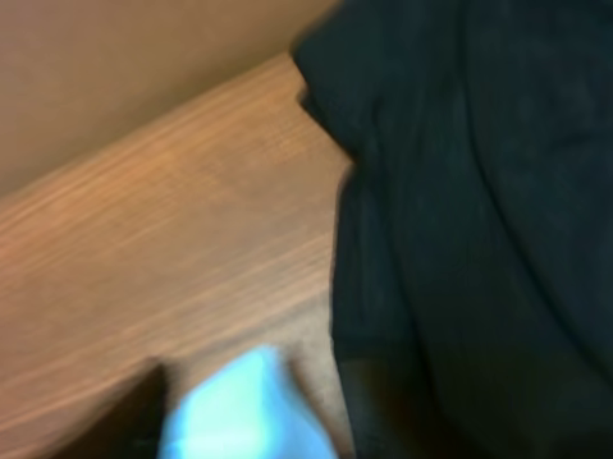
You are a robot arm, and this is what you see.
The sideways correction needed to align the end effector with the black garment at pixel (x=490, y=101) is 5.1 inches to the right.
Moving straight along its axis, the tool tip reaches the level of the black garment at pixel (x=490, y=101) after 6.8 inches.
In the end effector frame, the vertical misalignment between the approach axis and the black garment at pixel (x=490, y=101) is 1.6 inches up.
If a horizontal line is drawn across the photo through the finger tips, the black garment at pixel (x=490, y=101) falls above it.
